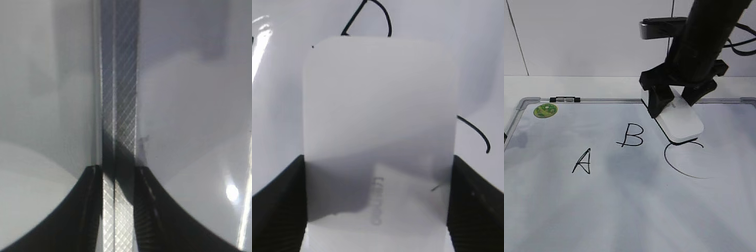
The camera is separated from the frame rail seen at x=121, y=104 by 12 cm.
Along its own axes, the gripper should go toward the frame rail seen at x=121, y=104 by 0 cm to the right and 4 cm up.
